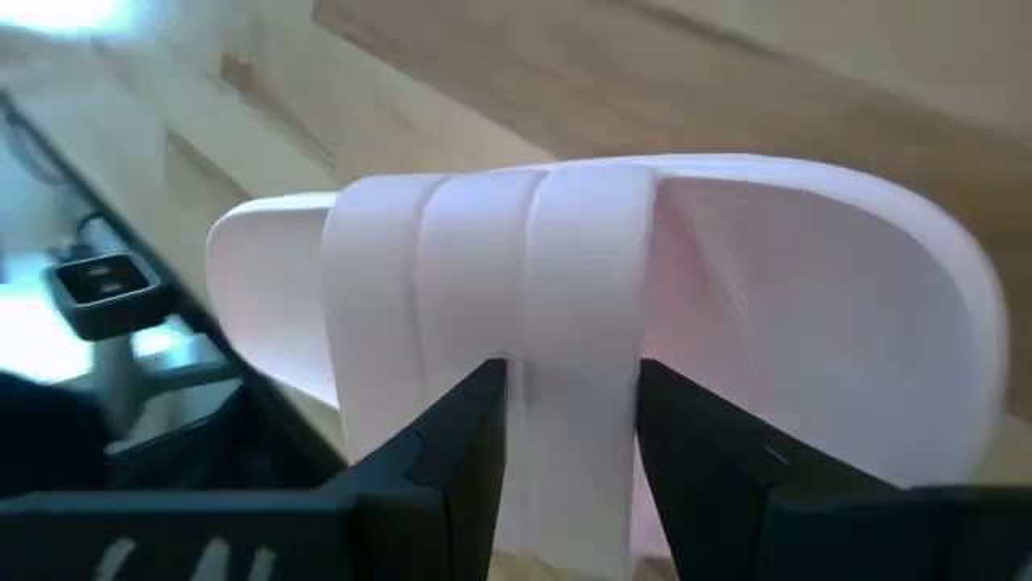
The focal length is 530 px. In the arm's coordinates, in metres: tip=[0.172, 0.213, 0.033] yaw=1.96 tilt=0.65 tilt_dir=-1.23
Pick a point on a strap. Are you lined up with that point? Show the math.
Strap: pixel (563, 323)
Spot straight below the gripper: (575, 381)
Gap right in the image ≈ -0.001 m
Gap up in the image ≈ 0.013 m
Image right, in the arm's axes = (cos(yaw), sin(yaw)) = (cos(1.96), sin(1.96)) = (-0.379, 0.925)
Image up, in the arm's axes = (-sin(yaw), cos(yaw)) = (-0.925, -0.379)
Move = gap right × image right + gap up × image up = -0.001 × (-0.379, 0.925) + 0.013 × (-0.925, -0.379) = (-0.012, -0.006) m
Target = tip + move = (0.172, 0.213) + (-0.012, -0.006) = (0.160, 0.207) m
Length of the move = √((-0.012)² + (-0.006)²) = 0.013 m
Lined up (within 0.02 m)? 0.013 < 0.02, so yes
